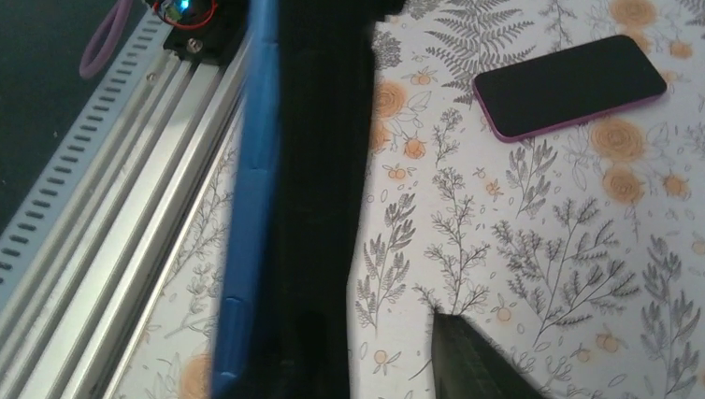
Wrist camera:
> I want to know how far the surface at (x=246, y=349) is from the camera.
a) 70 mm
b) 46 mm
a)
> depth from camera for the surface at (x=638, y=68)
a) 2163 mm
b) 1150 mm
c) 325 mm
d) 611 mm
c)
> between the surface at (x=578, y=276) and the surface at (x=463, y=175) which is further from camera
a) the surface at (x=463, y=175)
b) the surface at (x=578, y=276)
a)
> Report the point-to-point distance between the surface at (x=463, y=175) and the surface at (x=638, y=68).
a) 691 mm
b) 178 mm
c) 1363 mm
d) 351 mm
b)
> From where this photo was taken, how far away is the surface at (x=683, y=104)?
a) 1691 mm
b) 555 mm
c) 318 mm
d) 969 mm
c)
> I'm checking: the surface at (x=484, y=267) further than 540 mm from the camera?
a) Yes
b) No
b)
